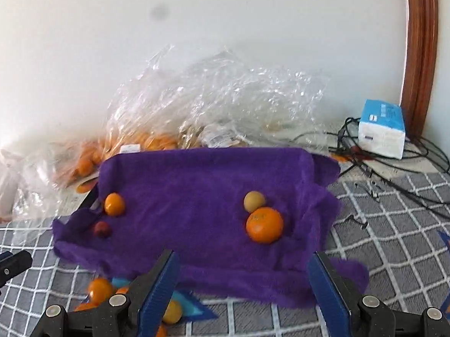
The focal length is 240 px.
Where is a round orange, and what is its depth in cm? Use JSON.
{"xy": [265, 223], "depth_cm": 24.7}
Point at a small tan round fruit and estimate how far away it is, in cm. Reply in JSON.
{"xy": [254, 199], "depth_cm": 28.5}
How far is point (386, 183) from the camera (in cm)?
31.8
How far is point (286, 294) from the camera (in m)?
0.200
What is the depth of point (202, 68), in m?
0.395
